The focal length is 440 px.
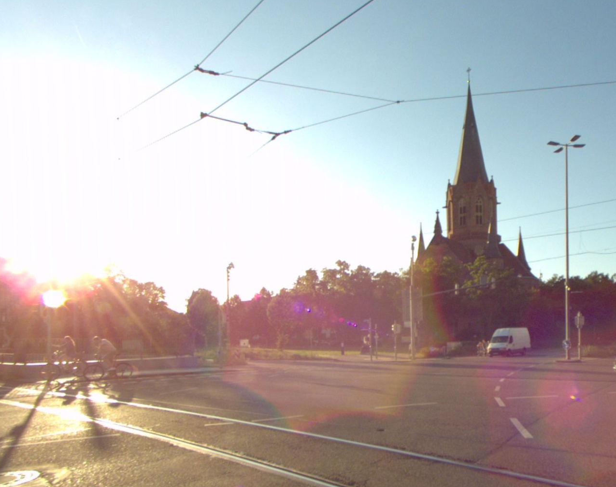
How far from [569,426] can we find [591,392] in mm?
5517

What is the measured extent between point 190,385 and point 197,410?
6003mm

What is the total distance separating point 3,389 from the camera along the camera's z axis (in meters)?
18.5

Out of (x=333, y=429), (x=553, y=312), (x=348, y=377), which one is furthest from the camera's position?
(x=553, y=312)

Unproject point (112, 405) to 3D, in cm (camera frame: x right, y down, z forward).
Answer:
(-508, 439, 1249)

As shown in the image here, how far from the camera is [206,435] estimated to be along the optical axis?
7808mm

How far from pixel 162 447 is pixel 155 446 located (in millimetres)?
113

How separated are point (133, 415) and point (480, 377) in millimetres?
12778

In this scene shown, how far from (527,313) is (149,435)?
6884cm

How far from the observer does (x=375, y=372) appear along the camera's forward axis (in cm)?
2058

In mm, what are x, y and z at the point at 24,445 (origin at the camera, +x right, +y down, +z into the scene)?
(-4617, 3438, 7988)

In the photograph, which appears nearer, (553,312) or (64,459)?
(64,459)

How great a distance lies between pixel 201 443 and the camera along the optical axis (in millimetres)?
7218

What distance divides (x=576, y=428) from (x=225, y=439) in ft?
19.5

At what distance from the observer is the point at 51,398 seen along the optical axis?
1479 cm

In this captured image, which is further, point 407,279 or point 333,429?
point 407,279

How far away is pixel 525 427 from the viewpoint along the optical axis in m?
6.59

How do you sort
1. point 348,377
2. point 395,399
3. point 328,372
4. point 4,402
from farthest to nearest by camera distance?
point 328,372 → point 348,377 → point 4,402 → point 395,399

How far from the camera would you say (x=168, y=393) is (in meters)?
14.5

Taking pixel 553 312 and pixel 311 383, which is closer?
pixel 311 383

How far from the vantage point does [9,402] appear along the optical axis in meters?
14.3

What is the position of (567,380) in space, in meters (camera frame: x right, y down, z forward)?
(9.75, 4.95, 14.32)

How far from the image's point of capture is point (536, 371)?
18328mm
